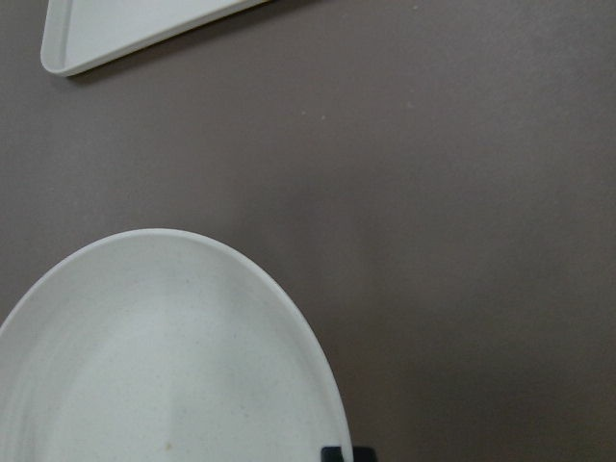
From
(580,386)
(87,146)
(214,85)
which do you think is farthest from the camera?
(87,146)

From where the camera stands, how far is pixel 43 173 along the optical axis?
1.175ft

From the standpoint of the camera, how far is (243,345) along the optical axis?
0.217 metres

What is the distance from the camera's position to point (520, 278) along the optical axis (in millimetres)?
209

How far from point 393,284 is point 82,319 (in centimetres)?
16.2

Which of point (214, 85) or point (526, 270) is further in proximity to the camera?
point (214, 85)

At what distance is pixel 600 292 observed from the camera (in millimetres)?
197

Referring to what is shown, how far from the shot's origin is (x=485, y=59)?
245 mm

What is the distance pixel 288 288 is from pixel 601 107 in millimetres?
183

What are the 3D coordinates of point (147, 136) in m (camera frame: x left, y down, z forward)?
(0.117, -0.068, 0.324)

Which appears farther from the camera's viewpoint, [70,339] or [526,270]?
[70,339]

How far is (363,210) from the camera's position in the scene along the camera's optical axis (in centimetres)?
24.6

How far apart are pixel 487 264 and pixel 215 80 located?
0.219 metres

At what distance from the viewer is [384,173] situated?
0.811ft

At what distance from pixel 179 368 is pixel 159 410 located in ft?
0.072

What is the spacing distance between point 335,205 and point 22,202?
0.268 m

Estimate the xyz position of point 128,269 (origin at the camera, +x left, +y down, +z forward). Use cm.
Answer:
(9.0, 2.0, 22.3)

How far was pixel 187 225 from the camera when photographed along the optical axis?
0.939ft

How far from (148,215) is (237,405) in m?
0.152

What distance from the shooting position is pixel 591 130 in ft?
0.708

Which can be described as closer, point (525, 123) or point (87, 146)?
point (525, 123)

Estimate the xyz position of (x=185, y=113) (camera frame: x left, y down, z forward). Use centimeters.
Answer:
(8.7, -8.3, 31.6)

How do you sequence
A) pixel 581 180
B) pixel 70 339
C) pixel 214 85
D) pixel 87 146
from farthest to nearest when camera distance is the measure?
pixel 87 146 → pixel 214 85 → pixel 70 339 → pixel 581 180
